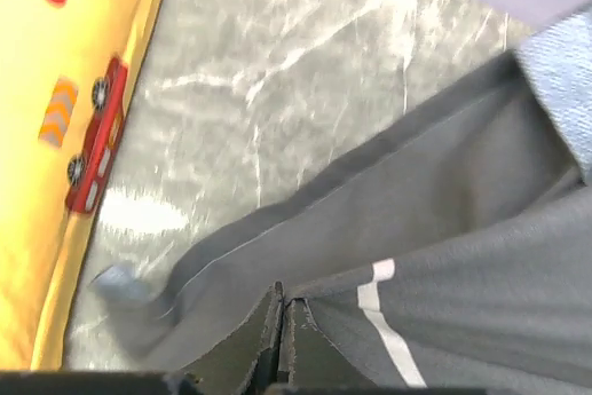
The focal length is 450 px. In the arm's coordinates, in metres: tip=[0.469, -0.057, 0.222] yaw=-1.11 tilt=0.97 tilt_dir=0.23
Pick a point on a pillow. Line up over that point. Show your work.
Pillow: at (45, 41)
Where the gripper would land: (216, 279)
Gap right in the picture ≈ -0.102 m
Gap up in the picture ≈ 0.129 m
Picture right, in the arm's axes = (cos(yaw), sin(yaw)) = (cos(-1.11), sin(-1.11)) = (0.445, -0.896)
Picture up, in the arm's axes = (-sin(yaw), cos(yaw)) = (0.896, 0.445)
Move = gap right × picture right + gap up × picture up = -0.102 × (0.445, -0.896) + 0.129 × (0.896, 0.445) = (0.070, 0.149) m
Target = tip + move = (0.469, -0.057) + (0.070, 0.149) = (0.539, 0.092) m
Length of the move = √(0.070² + 0.149²) = 0.165 m
Lined up before the move (within 0.02 m)? 0.165 ≥ 0.02, so no
